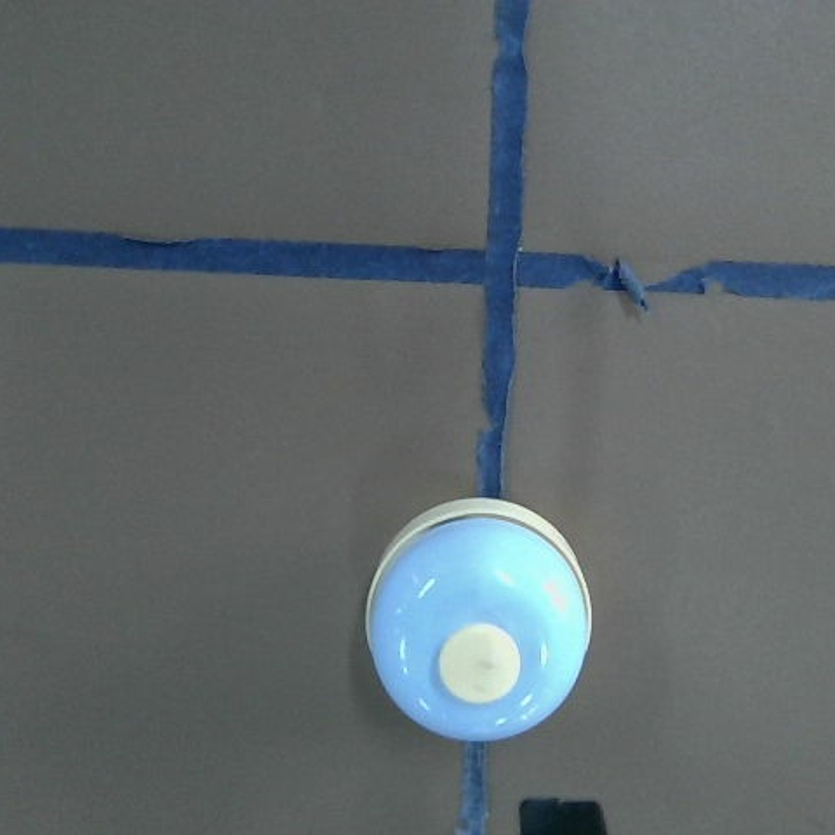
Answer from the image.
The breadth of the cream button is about 2.0 centimeters.
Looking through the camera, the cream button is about 19.8 centimeters away.
